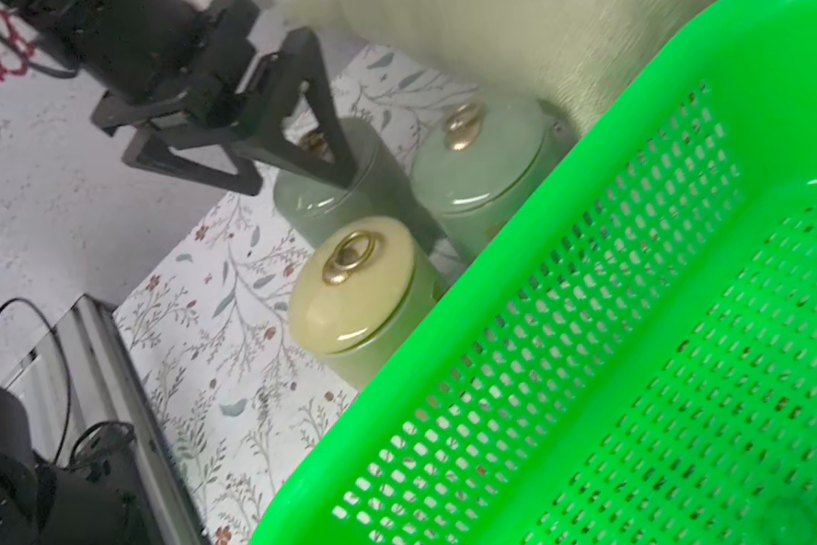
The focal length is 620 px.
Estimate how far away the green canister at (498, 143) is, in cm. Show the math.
Real size ≈ 7.7 cm
Edge pixels: (435, 217), (535, 101)
Apparent size = √((535 − 435)² + (217 − 101)²) = 153 px
Distance = focal length × real size ÷ apparent size = 620 × 7.7 ÷ 153 = 31.2 cm
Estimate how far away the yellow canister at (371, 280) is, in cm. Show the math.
Real size ≈ 7.5 cm
Edge pixels: (310, 353), (410, 235)
Apparent size = √((410 − 310)² + (353 − 235)²) = 155 px
Distance = focal length × real size ÷ apparent size = 620 × 7.5 ÷ 155 = 30.0 cm
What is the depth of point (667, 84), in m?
0.28
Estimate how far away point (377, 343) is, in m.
0.31
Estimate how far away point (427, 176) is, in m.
0.34
